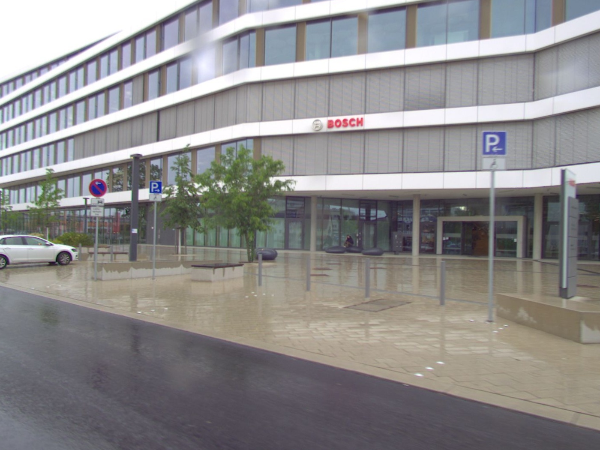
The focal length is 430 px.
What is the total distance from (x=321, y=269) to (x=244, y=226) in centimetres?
504

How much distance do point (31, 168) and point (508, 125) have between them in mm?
69074

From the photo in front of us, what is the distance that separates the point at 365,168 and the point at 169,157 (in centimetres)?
2051

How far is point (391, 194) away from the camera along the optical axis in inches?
1282

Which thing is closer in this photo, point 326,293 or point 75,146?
point 326,293

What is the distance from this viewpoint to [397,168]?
99.2ft

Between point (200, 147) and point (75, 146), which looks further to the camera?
point (75, 146)

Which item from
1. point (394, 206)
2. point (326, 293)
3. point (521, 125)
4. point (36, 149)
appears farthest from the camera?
point (36, 149)

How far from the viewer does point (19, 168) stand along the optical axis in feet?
211

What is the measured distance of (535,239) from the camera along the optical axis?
3195 cm

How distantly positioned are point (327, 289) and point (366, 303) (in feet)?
8.10

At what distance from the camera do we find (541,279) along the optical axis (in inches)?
1175

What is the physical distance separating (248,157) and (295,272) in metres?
6.49

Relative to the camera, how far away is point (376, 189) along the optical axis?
3029 cm

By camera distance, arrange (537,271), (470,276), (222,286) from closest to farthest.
(222,286)
(470,276)
(537,271)

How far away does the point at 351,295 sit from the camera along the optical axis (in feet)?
35.2

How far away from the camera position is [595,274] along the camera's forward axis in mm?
29787

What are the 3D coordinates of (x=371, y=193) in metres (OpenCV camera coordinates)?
(5.29, -2.24, 32.12)

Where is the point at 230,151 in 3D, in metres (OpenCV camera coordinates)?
(-3.39, -3.51, 20.83)

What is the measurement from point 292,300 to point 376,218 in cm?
2870

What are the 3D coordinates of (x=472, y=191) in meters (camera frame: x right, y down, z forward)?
(11.83, -2.20, 29.89)

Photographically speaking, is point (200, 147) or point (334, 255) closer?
point (334, 255)

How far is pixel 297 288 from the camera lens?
1191cm
